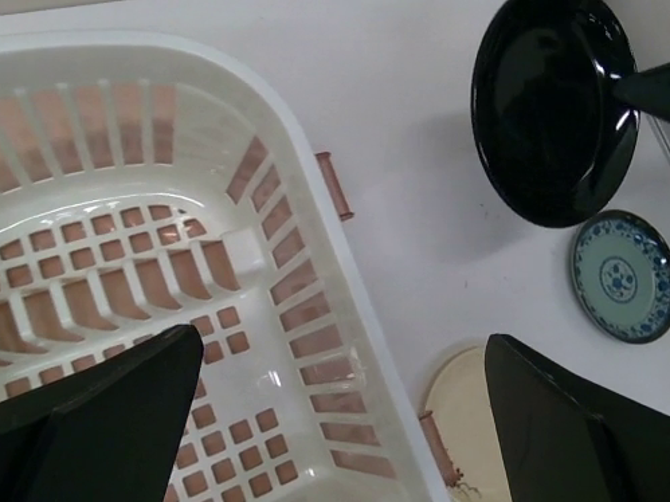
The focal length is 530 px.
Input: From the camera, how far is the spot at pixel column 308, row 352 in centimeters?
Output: 38.1cm
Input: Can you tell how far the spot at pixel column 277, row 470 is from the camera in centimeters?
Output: 40.5cm
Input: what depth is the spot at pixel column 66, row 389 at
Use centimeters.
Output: 9.7cm
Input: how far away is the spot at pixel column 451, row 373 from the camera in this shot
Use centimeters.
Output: 47.8cm
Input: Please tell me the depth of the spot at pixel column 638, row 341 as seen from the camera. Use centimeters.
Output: 54.7cm
